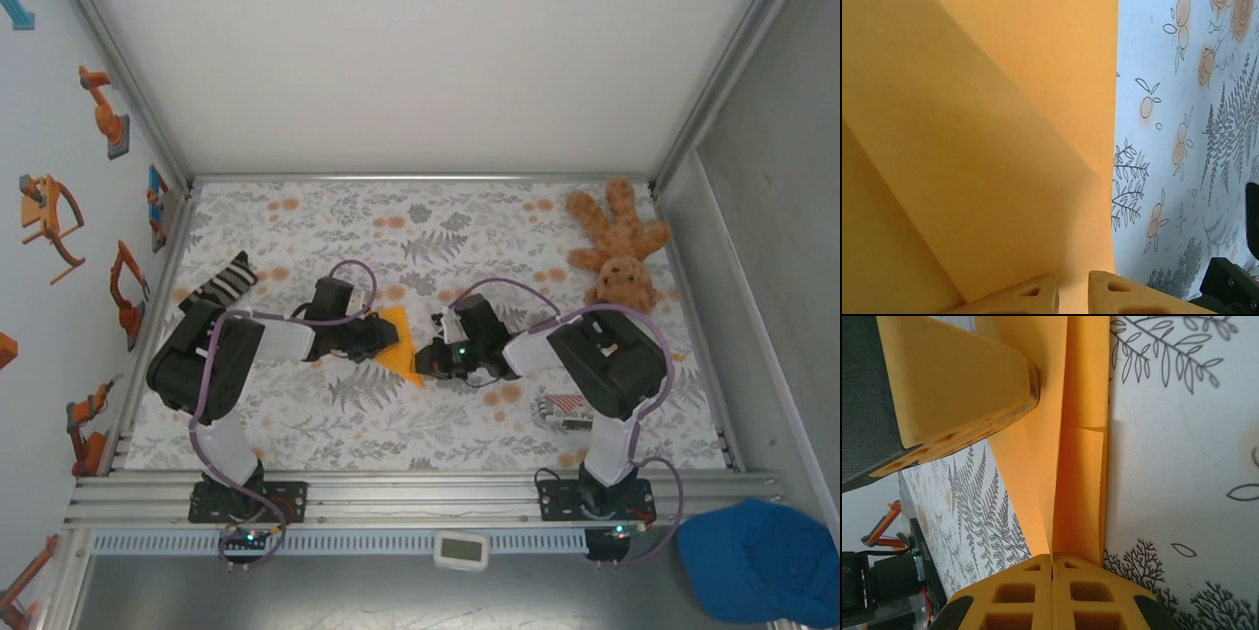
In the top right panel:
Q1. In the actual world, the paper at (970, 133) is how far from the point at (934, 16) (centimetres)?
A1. approximately 2.2 centimetres

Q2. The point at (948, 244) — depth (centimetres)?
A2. approximately 6.9 centimetres

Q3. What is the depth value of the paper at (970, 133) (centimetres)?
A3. approximately 6.7 centimetres

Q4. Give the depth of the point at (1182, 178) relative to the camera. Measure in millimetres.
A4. approximately 161 millimetres

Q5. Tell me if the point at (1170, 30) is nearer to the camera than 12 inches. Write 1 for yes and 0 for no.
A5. 1

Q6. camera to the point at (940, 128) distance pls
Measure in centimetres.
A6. approximately 6.3 centimetres

